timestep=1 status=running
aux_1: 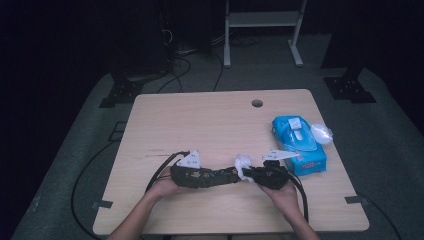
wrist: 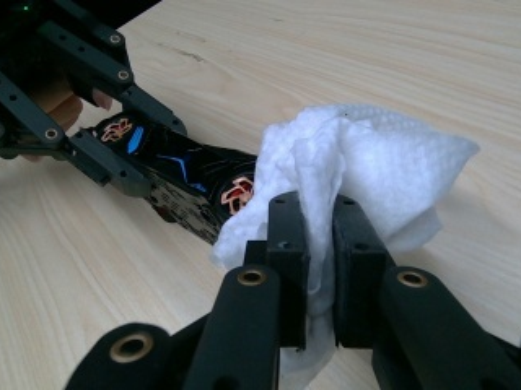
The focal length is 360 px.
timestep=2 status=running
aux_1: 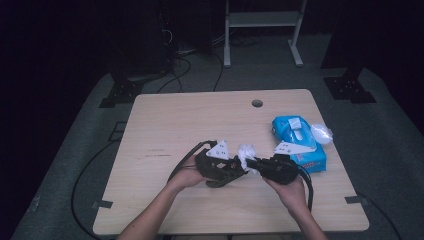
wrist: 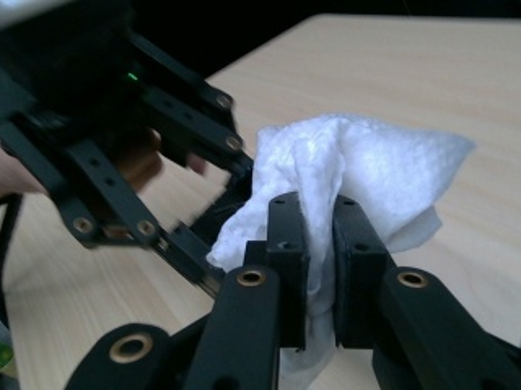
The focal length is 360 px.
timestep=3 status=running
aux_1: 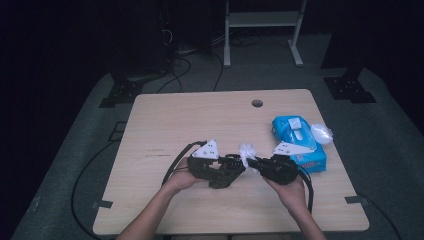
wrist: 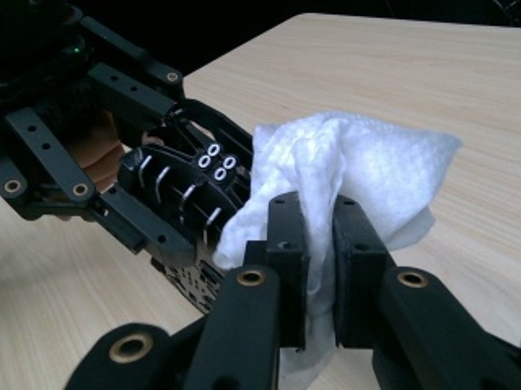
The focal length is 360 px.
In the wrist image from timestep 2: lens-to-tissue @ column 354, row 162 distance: 10.1 centimetres
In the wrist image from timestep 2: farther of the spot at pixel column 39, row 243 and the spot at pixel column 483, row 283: the spot at pixel column 39, row 243
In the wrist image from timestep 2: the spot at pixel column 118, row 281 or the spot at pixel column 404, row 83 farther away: the spot at pixel column 404, row 83
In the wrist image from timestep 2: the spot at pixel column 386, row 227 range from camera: 9.8 centimetres
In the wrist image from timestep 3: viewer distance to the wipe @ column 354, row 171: 10.0 centimetres
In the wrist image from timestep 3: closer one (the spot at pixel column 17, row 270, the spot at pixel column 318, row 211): the spot at pixel column 318, row 211
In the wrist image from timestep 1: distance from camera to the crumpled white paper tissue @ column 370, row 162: 10.2 centimetres
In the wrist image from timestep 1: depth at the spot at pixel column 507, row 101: 19.5 centimetres
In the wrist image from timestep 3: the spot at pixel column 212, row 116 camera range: 15.8 centimetres
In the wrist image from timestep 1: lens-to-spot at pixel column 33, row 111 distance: 16.4 centimetres
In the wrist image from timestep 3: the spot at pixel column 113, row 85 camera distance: 15.7 centimetres
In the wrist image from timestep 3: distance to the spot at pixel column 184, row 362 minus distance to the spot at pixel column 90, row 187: -7.3 centimetres
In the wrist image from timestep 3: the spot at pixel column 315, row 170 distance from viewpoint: 9.1 centimetres
